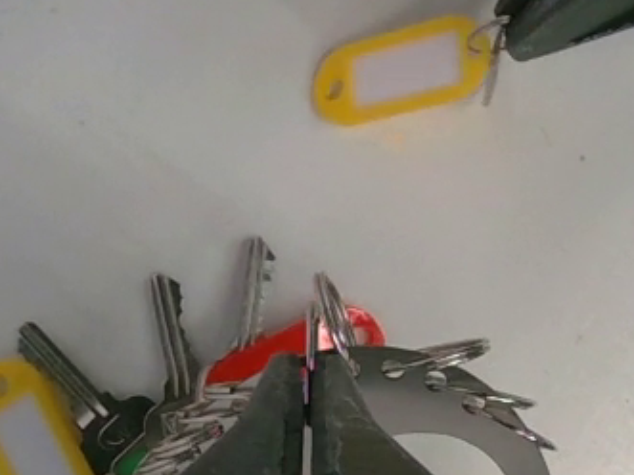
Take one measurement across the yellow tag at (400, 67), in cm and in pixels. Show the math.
Physical span ~ 2.3 cm
Edge pixels: (390, 31), (413, 110)
Span in the image = sqrt((413 - 390)**2 + (110 - 31)**2) = 82 px
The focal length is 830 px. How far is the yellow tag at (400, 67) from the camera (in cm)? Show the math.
Distance = focal length * physical span / span in the image = 830 * 2.3 / 82 = 23.3 cm
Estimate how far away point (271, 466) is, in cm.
9.3
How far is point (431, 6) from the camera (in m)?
0.229
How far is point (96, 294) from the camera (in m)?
0.219
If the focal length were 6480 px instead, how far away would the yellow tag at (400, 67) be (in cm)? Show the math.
Distance = focal length * physical span / span in the image = 6480 * 2.3 / 82 = 181.8 cm
